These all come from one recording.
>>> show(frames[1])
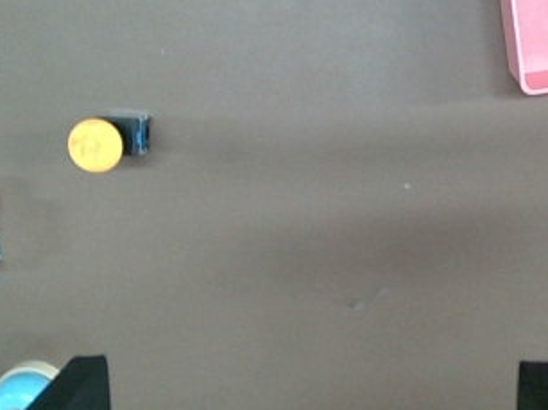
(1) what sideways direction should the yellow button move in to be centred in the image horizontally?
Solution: right
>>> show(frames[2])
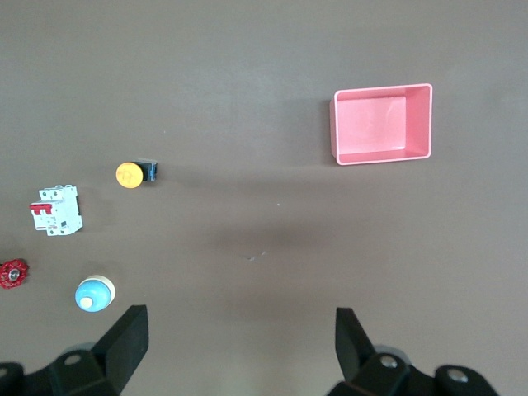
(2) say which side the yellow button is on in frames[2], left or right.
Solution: left
